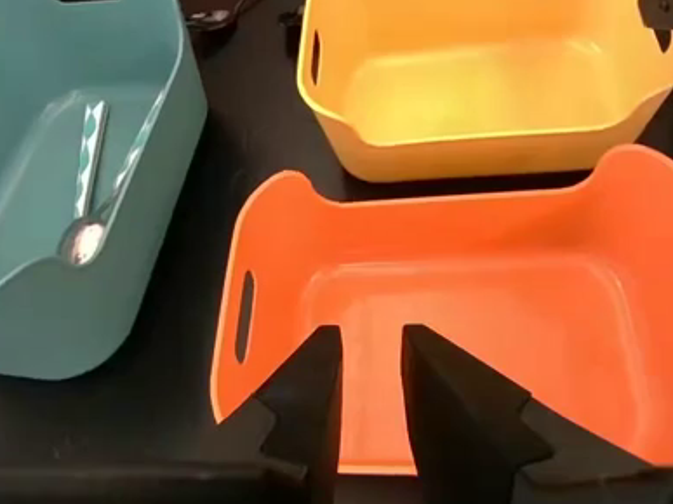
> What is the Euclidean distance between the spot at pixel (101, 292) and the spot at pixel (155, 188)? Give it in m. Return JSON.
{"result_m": 0.071}
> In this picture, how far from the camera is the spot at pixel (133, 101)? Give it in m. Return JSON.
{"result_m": 0.443}
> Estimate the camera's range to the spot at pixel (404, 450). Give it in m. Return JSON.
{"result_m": 0.276}
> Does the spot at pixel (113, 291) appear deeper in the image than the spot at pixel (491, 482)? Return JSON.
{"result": true}
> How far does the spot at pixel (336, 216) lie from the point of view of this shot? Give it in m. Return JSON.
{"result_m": 0.301}
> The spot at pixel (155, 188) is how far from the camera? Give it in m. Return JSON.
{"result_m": 0.326}
